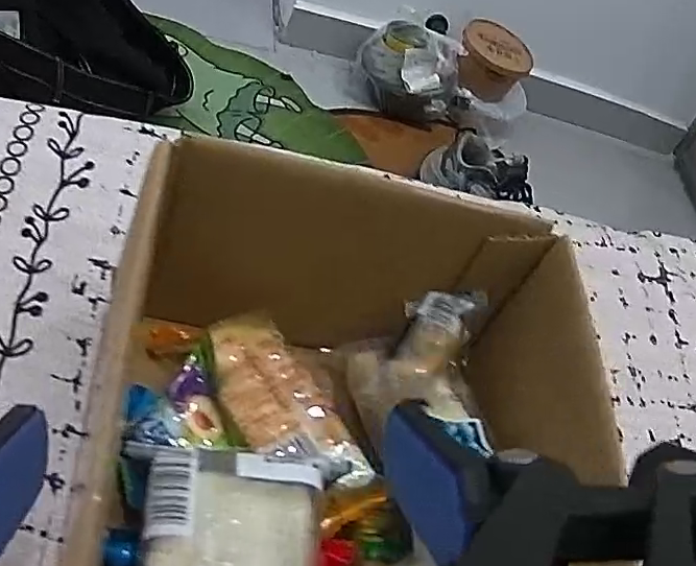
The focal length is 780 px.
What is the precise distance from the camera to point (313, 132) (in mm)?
1216

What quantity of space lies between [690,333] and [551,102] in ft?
3.848

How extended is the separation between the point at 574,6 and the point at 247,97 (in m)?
0.674

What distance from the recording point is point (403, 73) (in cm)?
123.4

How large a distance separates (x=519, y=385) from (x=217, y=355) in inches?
4.62

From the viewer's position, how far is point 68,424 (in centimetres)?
27.4

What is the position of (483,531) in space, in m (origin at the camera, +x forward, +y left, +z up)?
(0.086, -0.016, -0.029)

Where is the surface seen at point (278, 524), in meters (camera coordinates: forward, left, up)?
(0.210, 0.018, -0.068)

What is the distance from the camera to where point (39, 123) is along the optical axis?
0.367m

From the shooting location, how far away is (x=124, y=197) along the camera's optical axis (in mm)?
359

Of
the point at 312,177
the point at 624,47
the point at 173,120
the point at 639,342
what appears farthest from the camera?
the point at 624,47

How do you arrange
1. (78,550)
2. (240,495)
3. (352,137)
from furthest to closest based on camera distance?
1. (352,137)
2. (240,495)
3. (78,550)

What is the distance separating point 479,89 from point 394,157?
21.7cm

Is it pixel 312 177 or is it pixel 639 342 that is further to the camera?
pixel 639 342

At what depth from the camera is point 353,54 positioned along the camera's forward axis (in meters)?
1.392

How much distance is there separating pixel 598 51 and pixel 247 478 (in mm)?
1456

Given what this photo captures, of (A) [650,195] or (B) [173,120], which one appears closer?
(B) [173,120]

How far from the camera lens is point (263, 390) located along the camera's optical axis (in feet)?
0.905

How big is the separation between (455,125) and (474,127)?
0.110 feet

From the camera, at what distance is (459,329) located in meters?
0.294

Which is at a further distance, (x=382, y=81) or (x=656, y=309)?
(x=382, y=81)

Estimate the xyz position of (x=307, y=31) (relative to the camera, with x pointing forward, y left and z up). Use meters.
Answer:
(1.372, 0.067, 0.458)

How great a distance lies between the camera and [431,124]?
4.335 ft
